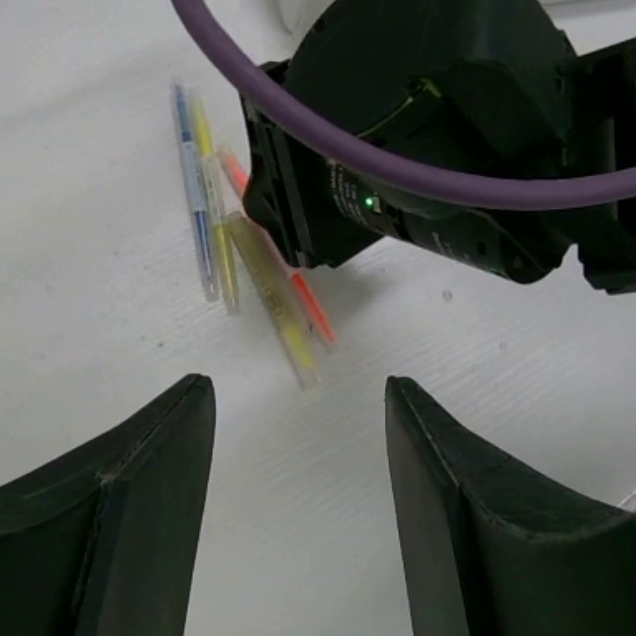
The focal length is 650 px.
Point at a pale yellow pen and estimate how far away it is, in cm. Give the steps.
Position in the image: (264, 273)
Endpoints: (235, 211), (317, 382)
Apparent span = √((317 − 235)² + (382 − 211)²) = 190 px
Physical span ≈ 11.5 cm
Depth = focal length × physical span ÷ apparent span = 650 × 11.5 ÷ 190 = 39.3 cm
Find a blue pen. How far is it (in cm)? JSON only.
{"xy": [180, 107], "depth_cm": 41.3}
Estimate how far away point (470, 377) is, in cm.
38.9
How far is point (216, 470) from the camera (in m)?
0.35
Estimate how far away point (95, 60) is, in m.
0.42
